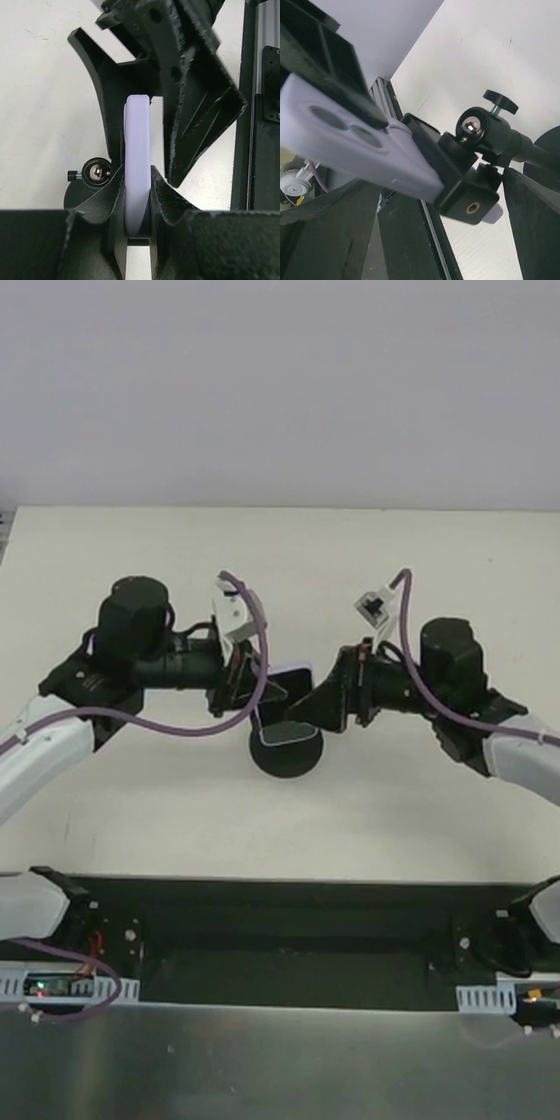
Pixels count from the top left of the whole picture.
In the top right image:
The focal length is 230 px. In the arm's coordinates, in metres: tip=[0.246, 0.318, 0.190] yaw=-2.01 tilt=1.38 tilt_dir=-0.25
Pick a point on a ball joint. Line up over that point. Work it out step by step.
Ball joint: at (481, 127)
Where the gripper would land: (442, 172)
Error right in the image: about 0.031 m
Error up in the image: about 0.022 m
Image right, in the arm's axes = (cos(yaw), sin(yaw)) = (cos(-2.01), sin(-2.01)) = (-0.425, -0.905)
Image up, in the arm's axes = (-sin(yaw), cos(yaw)) = (0.905, -0.425)
Move = error right * image right + error up * image up = 0.031 * (-0.425, -0.905) + 0.022 * (0.905, -0.425) = (0.007, -0.037) m
New position = tip + move = (0.246, 0.318) + (0.007, -0.037) = (0.253, 0.281) m
Length of the move = sqrt(0.007^2 + (-0.037)^2) = 0.038 m
Lined up to begin with (within 0.02 m)? 0.038 >= 0.02, so no
